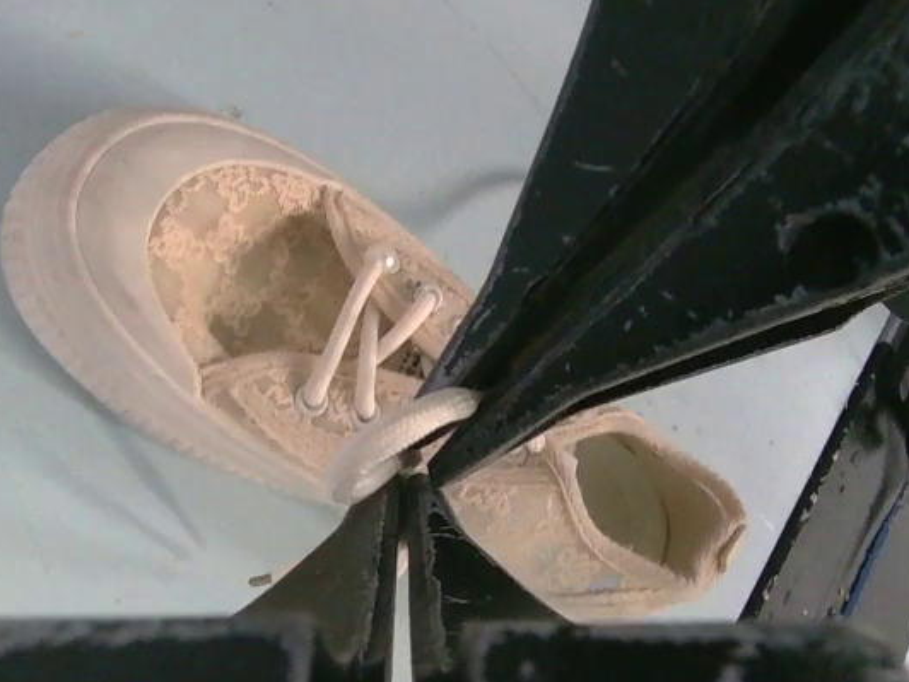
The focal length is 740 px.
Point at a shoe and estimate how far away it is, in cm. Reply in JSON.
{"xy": [197, 255], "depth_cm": 19.9}
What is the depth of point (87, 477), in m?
0.219
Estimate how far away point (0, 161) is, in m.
0.216
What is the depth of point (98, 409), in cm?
22.3
